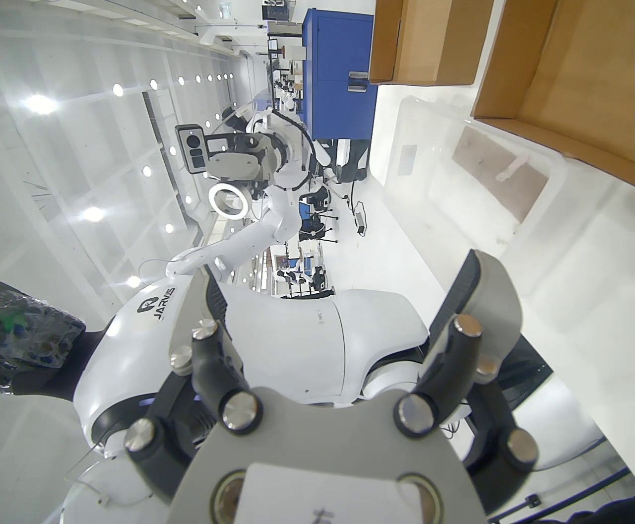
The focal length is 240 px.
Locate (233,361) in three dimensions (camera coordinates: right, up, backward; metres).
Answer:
(-0.032, -0.038, -0.078)

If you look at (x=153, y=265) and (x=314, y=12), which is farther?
(x=153, y=265)

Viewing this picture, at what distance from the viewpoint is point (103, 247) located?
3.69 m

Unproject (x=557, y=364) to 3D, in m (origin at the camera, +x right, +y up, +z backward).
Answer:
(0.271, -0.135, -0.269)

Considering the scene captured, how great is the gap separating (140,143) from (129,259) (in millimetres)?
2351

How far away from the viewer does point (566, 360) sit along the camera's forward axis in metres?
0.26

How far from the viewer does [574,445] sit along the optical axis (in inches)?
21.28

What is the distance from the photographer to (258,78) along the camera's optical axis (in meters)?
6.70

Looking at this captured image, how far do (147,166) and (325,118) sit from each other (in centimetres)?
516.6

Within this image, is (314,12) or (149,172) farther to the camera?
(149,172)

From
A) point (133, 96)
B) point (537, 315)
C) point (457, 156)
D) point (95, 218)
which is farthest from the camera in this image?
point (133, 96)

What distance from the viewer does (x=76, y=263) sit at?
3225mm

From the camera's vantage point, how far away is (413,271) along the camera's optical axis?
1.79 meters

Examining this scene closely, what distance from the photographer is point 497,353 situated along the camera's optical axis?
0.08 m

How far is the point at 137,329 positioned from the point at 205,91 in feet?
28.05

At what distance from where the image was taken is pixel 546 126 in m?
0.26

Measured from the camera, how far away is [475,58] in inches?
13.26

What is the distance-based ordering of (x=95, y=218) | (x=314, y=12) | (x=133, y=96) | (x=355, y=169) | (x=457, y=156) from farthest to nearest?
(x=133, y=96) > (x=95, y=218) > (x=355, y=169) > (x=314, y=12) > (x=457, y=156)

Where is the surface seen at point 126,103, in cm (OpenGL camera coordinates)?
(-386.1, 281.0, -411.0)

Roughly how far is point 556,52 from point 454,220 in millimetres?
251

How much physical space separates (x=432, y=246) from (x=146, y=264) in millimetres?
5719

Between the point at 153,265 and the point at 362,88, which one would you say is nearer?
the point at 362,88

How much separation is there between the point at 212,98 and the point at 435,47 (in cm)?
853.8
